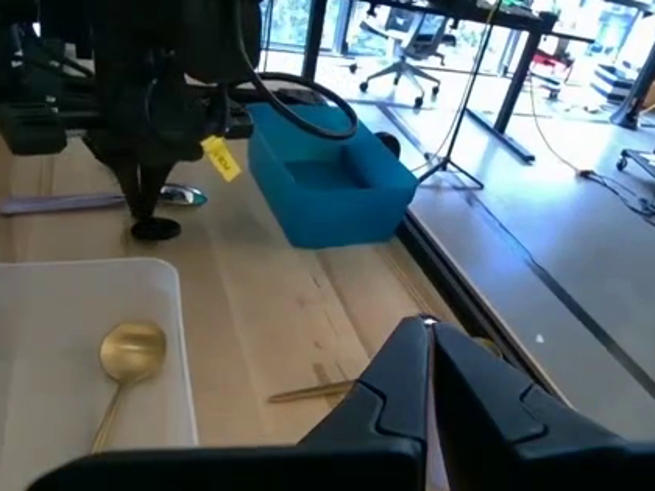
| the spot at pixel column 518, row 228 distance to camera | 237.6 cm |
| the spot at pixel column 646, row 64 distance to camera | 358.6 cm |
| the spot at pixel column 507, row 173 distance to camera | 286.2 cm |
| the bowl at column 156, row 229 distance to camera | 45.4 cm |
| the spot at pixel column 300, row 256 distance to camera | 46.9 cm |
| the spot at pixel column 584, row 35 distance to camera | 290.0 cm |
